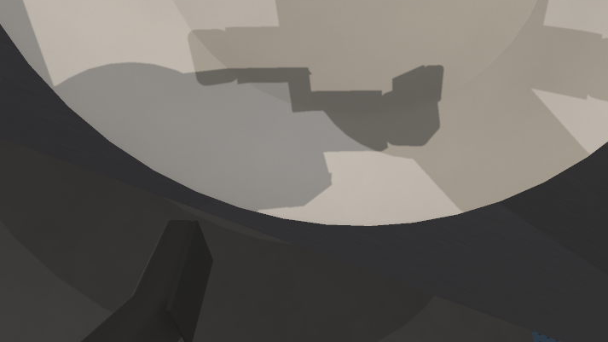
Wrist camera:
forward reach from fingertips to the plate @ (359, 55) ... 9.0 centimeters
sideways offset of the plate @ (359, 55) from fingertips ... Left 1.4 centimeters
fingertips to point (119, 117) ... 13.1 centimeters
